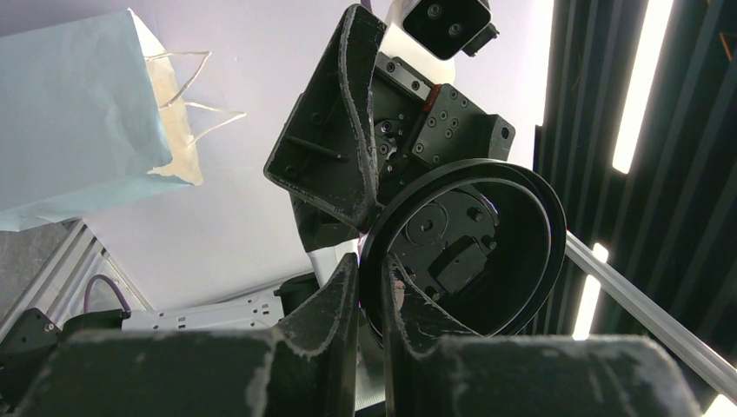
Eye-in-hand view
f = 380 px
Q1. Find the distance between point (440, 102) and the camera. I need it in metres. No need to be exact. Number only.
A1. 0.2

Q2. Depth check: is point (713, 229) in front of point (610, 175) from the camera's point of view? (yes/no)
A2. yes

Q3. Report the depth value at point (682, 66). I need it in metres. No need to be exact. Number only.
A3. 2.0

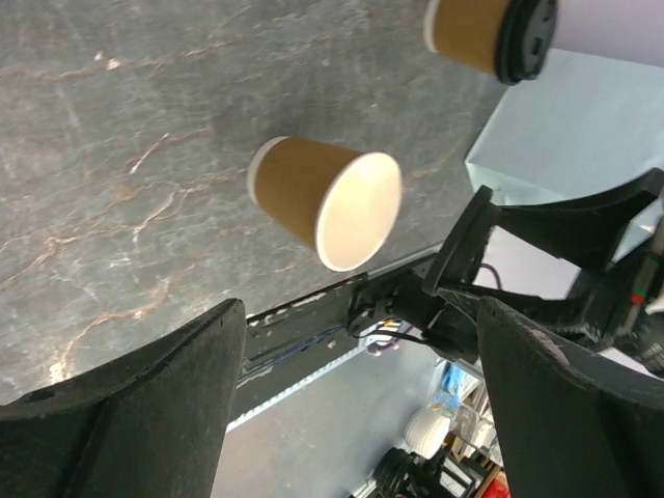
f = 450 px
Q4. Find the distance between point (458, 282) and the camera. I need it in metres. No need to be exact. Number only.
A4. 0.3

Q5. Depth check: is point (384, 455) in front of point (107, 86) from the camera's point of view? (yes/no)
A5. no

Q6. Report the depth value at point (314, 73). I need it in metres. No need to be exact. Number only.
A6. 0.4

